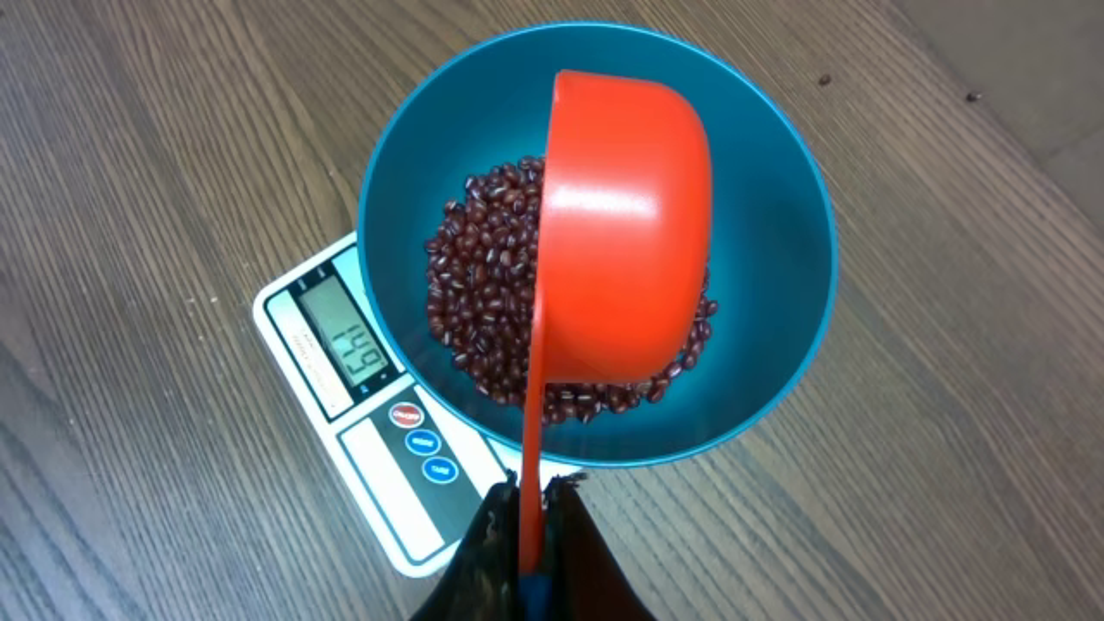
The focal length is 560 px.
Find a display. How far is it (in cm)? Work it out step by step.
Location: (328, 302)
Opposite edges: (317, 285), (370, 376)
Size in pixels = sqrt((370 - 317)^2 + (376 - 285)^2) = 105 px
True size ≈ 5.1 cm
Distance from the camera = focal length * true size / size in pixels = 560 * 5.1 / 105 = 27.2 cm
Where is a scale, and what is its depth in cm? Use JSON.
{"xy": [420, 464], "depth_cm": 24.8}
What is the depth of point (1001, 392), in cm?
30.1
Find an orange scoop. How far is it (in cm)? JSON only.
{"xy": [627, 200], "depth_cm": 10.1}
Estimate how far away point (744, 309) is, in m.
0.234
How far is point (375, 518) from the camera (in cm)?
24.3
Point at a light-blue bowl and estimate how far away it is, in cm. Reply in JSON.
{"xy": [470, 123], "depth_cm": 23.3}
